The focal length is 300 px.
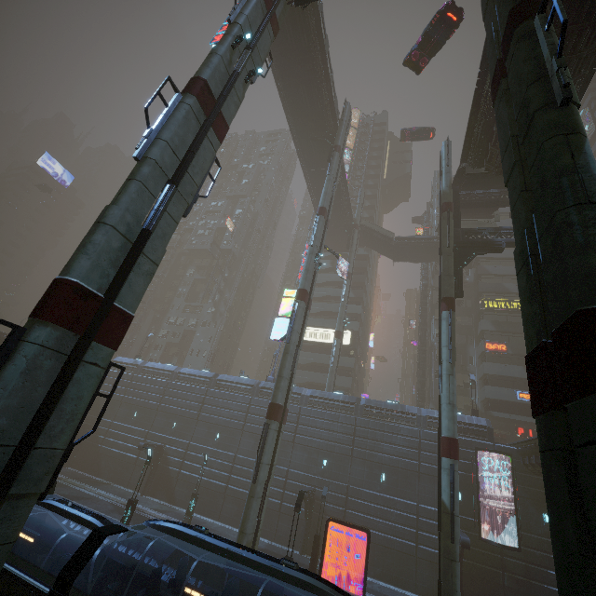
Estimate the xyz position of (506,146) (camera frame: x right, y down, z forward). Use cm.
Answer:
(532, -387, 762)

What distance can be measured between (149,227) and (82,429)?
4036 cm

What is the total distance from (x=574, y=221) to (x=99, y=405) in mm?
49087

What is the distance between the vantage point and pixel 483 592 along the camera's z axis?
22.1 metres

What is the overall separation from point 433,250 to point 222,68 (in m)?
40.4

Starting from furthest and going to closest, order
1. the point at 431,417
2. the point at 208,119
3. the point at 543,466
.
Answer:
1. the point at 431,417
2. the point at 208,119
3. the point at 543,466

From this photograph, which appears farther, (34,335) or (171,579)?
(171,579)

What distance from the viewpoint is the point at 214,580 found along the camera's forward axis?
694 inches

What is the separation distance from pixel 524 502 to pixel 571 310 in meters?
29.3

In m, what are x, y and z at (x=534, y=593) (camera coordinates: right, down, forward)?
(16.88, 21.15, 21.31)

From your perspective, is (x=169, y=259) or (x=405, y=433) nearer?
(x=405, y=433)

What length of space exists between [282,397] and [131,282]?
14379 mm

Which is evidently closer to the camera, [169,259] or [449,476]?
[449,476]

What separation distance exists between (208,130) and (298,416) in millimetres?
28197

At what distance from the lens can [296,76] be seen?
101ft

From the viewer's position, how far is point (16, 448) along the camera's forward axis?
6.37m

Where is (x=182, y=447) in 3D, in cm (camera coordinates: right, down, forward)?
(-1293, 1680, 3350)

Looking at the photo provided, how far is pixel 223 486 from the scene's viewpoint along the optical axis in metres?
30.4

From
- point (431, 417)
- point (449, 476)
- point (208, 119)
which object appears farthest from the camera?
point (431, 417)

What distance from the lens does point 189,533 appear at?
849 cm

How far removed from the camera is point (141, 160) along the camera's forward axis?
30.5 feet

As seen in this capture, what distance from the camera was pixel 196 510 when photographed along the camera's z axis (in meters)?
30.1

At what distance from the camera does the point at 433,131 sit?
3956 cm
